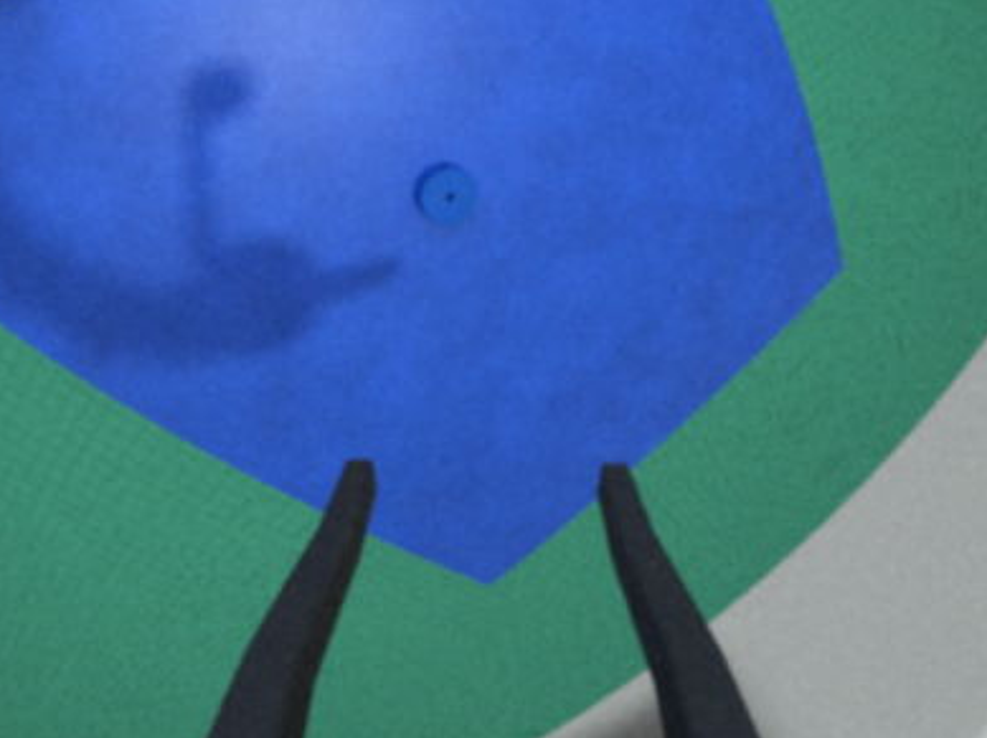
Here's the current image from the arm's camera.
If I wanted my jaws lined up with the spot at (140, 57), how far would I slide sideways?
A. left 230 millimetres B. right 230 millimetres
A

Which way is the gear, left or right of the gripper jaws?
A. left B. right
A

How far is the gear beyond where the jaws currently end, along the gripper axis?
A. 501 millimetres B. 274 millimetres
B

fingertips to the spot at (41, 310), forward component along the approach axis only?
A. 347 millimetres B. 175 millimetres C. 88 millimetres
B

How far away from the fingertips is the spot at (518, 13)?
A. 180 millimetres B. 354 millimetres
B

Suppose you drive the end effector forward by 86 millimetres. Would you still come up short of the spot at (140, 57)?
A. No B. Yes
B

